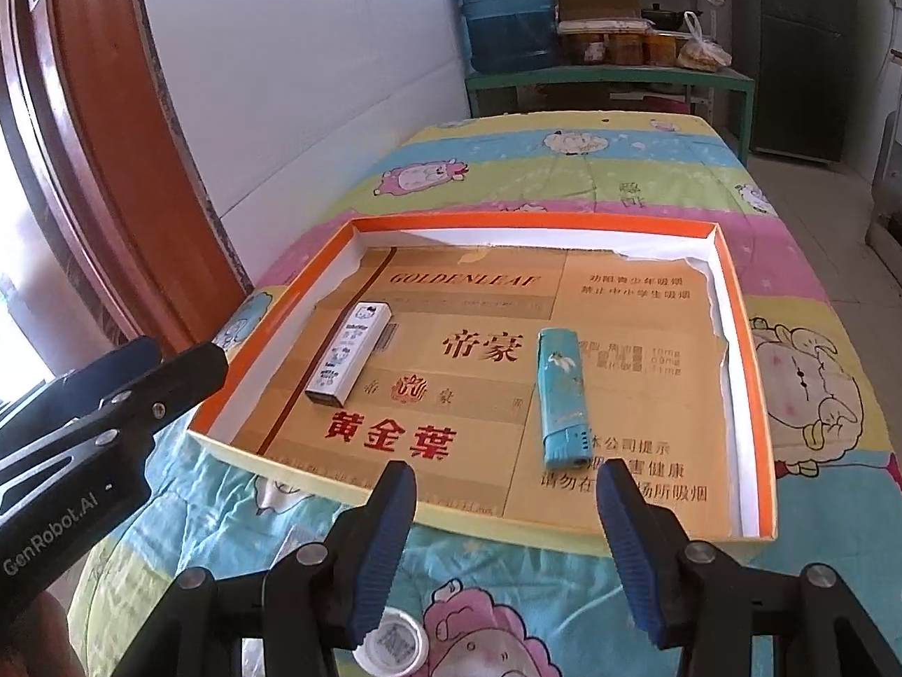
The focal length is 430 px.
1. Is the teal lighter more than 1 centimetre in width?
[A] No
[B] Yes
[B] Yes
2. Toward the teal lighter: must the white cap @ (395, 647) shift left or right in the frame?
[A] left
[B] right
[B] right
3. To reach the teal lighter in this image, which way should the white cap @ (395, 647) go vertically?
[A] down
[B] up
[B] up
